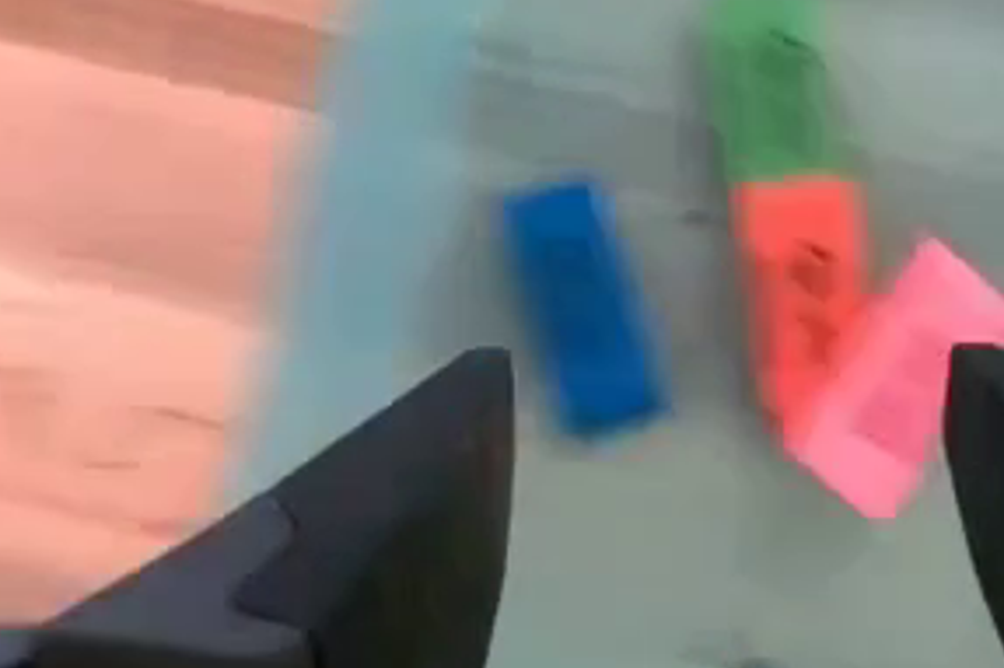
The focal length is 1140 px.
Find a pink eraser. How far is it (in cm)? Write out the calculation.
Position in the image: (876, 410)
Opposite edges: (834, 486), (975, 273)
Size in the image = √((975 - 834)² + (486 - 273)²) = 255 px
Real size ≈ 4.9 cm
Distance = focal length × real size / size in the image = 1140 × 4.9 / 255 = 21.9 cm
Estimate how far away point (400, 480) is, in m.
0.076
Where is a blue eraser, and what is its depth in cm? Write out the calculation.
Position in the image: (571, 271)
Opposite edges: (551, 187), (613, 428)
Size in the image = √((613 - 551)² + (428 - 187)²) = 249 px
Real size ≈ 4.7 cm
Distance = focal length × real size / size in the image = 1140 × 4.7 / 249 = 21.5 cm
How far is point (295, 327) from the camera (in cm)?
22.5
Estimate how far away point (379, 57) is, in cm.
22.6
